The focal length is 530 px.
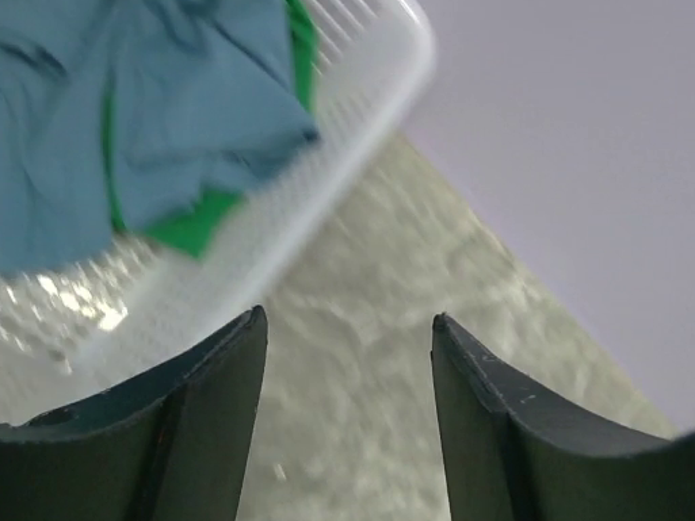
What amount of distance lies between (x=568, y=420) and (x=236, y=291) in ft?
0.721

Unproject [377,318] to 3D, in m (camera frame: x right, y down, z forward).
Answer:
(0.024, 0.046, 0.421)

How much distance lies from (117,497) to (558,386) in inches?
19.65

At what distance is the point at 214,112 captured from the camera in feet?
1.028

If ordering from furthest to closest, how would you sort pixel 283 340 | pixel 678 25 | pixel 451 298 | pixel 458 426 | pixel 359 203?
1. pixel 451 298
2. pixel 359 203
3. pixel 283 340
4. pixel 678 25
5. pixel 458 426

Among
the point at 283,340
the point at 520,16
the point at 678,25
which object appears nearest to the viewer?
the point at 678,25

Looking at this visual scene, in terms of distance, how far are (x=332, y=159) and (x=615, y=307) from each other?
314 millimetres

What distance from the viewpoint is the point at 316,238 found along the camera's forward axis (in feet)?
1.333

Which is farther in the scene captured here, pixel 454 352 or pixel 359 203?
pixel 359 203

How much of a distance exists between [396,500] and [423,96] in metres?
0.316

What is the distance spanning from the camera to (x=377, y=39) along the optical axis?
35.5 centimetres

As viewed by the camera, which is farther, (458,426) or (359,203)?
(359,203)

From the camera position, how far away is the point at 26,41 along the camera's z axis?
0.289 meters

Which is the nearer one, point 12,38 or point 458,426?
point 458,426

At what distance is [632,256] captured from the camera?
40.9 cm

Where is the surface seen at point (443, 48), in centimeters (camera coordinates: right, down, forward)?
(6.7, -14.8, 36.6)

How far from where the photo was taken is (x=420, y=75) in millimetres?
335

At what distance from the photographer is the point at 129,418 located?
0.246 ft

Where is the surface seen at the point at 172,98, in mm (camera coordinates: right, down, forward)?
(-101, -94, 310)

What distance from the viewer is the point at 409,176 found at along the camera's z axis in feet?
1.480

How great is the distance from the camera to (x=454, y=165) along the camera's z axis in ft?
1.482

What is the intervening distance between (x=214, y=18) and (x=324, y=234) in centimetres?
16.6

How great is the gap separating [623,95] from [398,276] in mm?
208
